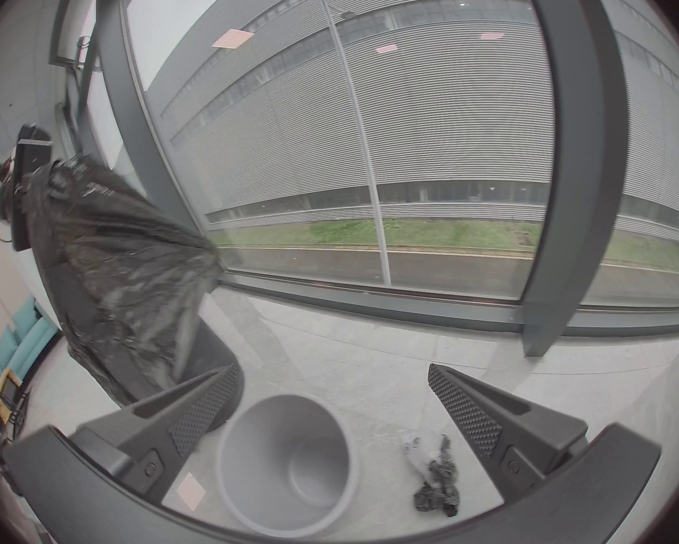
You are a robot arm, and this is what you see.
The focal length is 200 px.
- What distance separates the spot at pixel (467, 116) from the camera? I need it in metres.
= 0.304
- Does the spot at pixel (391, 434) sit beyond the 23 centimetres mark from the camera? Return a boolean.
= True
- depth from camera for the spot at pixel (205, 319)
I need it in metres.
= 0.883
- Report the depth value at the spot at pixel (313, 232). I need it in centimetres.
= 66.4
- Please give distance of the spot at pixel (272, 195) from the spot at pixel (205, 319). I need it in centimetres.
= 70.4
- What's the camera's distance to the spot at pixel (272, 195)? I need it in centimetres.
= 62.8
